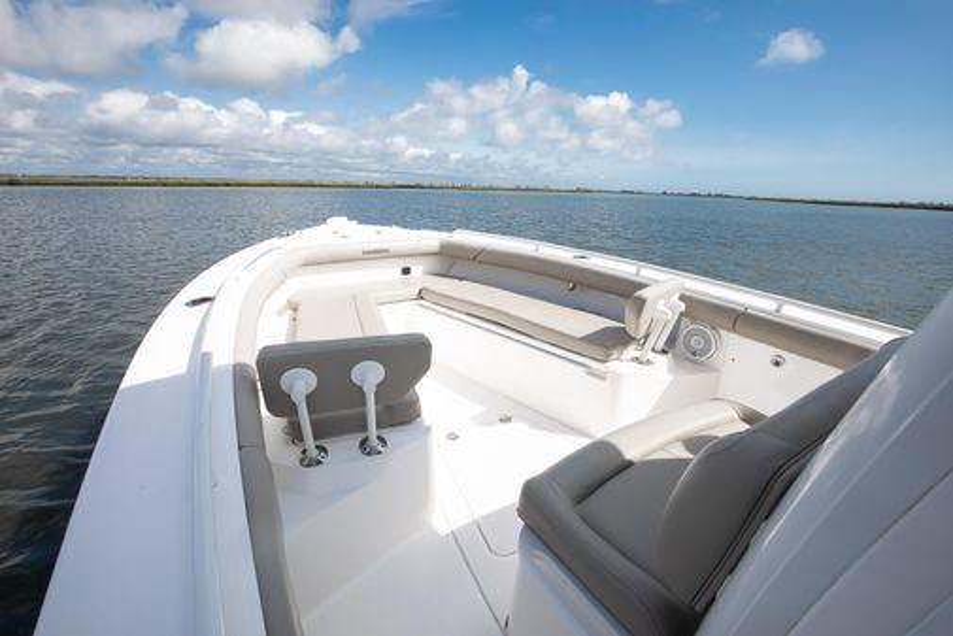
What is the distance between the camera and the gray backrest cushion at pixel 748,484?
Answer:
Roughly 982 mm.
